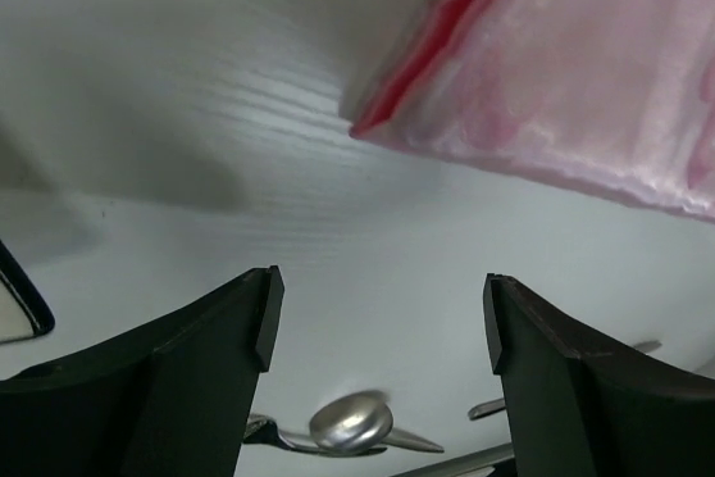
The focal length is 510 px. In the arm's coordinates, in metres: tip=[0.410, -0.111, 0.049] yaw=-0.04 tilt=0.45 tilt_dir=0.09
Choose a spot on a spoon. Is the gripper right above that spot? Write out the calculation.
Spoon: at (358, 421)
Spot straight below the gripper: (345, 219)
Gap right in the image ≈ -0.005 m, after correcting for the viewing angle (in raw pixels, the point is right of the landing spot)
Gap up in the image ≈ -0.175 m
Image right, in the arm's axes = (cos(yaw), sin(yaw)) = (cos(-0.04), sin(-0.04)) = (0.999, -0.040)
Image up, in the arm's axes = (-sin(yaw), cos(yaw)) = (0.040, 0.999)
Move = gap right × image right + gap up × image up = -0.005 × (0.999, -0.040) + (-0.175) × (0.040, 0.999) = (-0.012, -0.175) m
Target = tip + move = (0.410, -0.111) + (-0.012, -0.175) = (0.398, -0.286) m
Length of the move = √((-0.012)² + (-0.175)²) = 0.175 m
Lined up (within 0.02 m)? 0.175 ≥ 0.02, so no
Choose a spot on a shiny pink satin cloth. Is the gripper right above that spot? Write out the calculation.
Shiny pink satin cloth: at (614, 55)
Spot straight below the gripper: (345, 219)
Gap right in the image ≈ 0.094 m
Gap up in the image ≈ 0.040 m
Image right, in the arm's axes = (cos(yaw), sin(yaw)) = (cos(-0.04), sin(-0.04)) = (0.999, -0.040)
Image up, in the arm's axes = (-sin(yaw), cos(yaw)) = (0.040, 0.999)
Move = gap right × image right + gap up × image up = 0.094 × (0.999, -0.040) + 0.040 × (0.040, 0.999) = (0.096, 0.036) m
Target = tip + move = (0.410, -0.111) + (0.096, 0.036) = (0.506, -0.075) m
Length of the move = √(0.096² + 0.036²) = 0.103 m
Lined up (within 0.02 m)? 0.103 ≥ 0.02, so no
